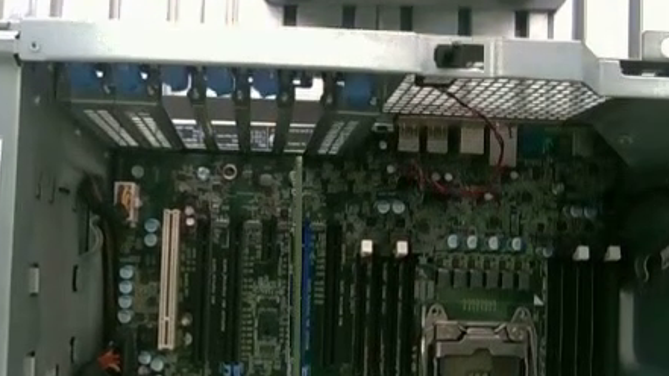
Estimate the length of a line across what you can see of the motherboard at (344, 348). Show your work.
Physical size ≈ 30.8 cm
Endpoints: (133, 346), (612, 352)
Size in pixels = √((612 − 133)² + (352 − 346)²) = 479 px
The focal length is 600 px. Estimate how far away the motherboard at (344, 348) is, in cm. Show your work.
Depth = focal length × physical size ÷ size in pixels = 600 × 30.8 ÷ 479 = 38.6 cm
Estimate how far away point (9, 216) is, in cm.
23.5
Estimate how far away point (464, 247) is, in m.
0.384
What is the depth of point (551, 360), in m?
0.382
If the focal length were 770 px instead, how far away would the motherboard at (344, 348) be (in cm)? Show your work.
Depth = focal length × physical size ÷ size in pixels = 770 × 30.8 ÷ 479 = 49.5 cm
